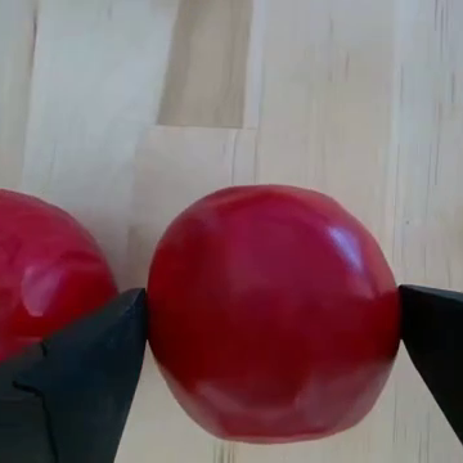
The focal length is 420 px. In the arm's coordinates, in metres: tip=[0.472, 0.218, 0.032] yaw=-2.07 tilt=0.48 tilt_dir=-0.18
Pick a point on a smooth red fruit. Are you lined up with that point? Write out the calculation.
Smooth red fruit: at (170, 302)
Spot straight below the gripper: (273, 303)
Error right in the picture ≈ -0.023 m
Error up in the picture ≈ 0.001 m
Picture right, in the arm's axes = (cos(yaw), sin(yaw)) = (cos(-2.07), sin(-2.07)) = (-0.479, -0.878)
Picture up, in the arm's axes = (-sin(yaw), cos(yaw)) = (0.878, -0.479)
Move = error right × picture right + error up × picture up = -0.023 × (-0.479, -0.878) + 0.001 × (0.878, -0.479) = (0.012, 0.020) m
Goal = tip + move = (0.472, 0.218) + (0.012, 0.020) = (0.484, 0.238) m
Length of the move = √(0.012² + 0.020²) = 0.023 m
Lined up (within 0.02 m)? 0.023 ≥ 0.02, so no
